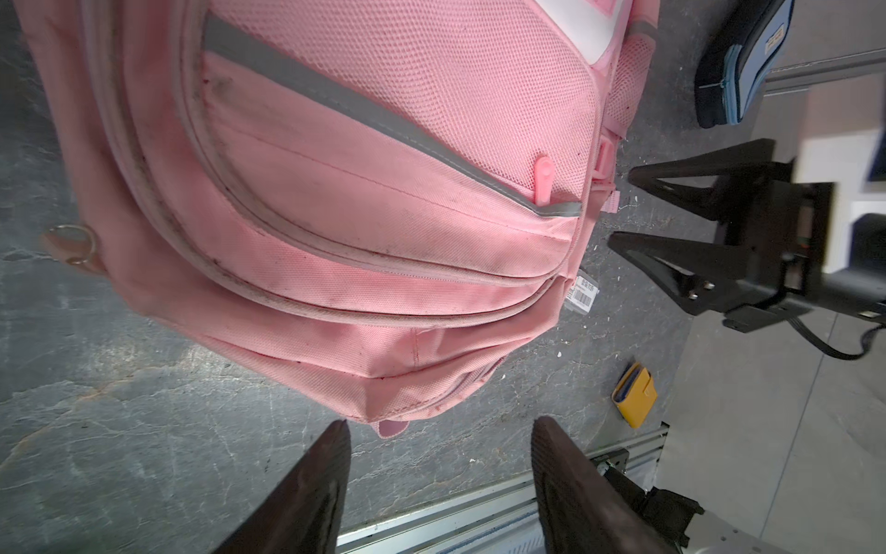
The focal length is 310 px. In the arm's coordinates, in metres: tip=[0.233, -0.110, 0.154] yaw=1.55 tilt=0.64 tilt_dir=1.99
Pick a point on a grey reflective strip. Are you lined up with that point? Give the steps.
Grey reflective strip: pixel (225, 41)
Where the gripper would land if lowered straight down: (356, 346)
Gap right in the image: about -0.040 m
Gap up in the image: about 0.115 m
Image right, in the arm's axes = (cos(yaw), sin(yaw)) = (cos(1.55), sin(1.55)) = (0.021, 1.000)
Image up, in the arm's axes = (-sin(yaw), cos(yaw)) = (-1.000, 0.021)
Move = gap right * image right + gap up * image up = -0.040 * (0.021, 1.000) + 0.115 * (-1.000, 0.021) = (-0.116, -0.038) m
Target = tip + move = (0.233, -0.110) + (-0.116, -0.038) = (0.117, -0.148) m
Distance to move = sqrt((-0.116)^2 + (-0.038)^2) = 0.122 m
Lined up (within 0.02 m)? 0.122 >= 0.02, so no
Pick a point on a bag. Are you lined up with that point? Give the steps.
Bag: pixel (343, 170)
Where the gripper would land if lowered straight down: (356, 346)
Gap right in the image: about -0.005 m
Gap up in the image: about 0.078 m
Image right, in the arm's axes = (cos(yaw), sin(yaw)) = (cos(1.55), sin(1.55)) = (0.021, 1.000)
Image up, in the arm's axes = (-sin(yaw), cos(yaw)) = (-1.000, 0.021)
Move = gap right * image right + gap up * image up = -0.005 * (0.021, 1.000) + 0.078 * (-1.000, 0.021) = (-0.078, -0.003) m
Target = tip + move = (0.233, -0.110) + (-0.078, -0.003) = (0.155, -0.113) m
Distance to move = sqrt((-0.078)^2 + (-0.003)^2) = 0.078 m
Lined up (within 0.02 m)? 0.078 >= 0.02, so no
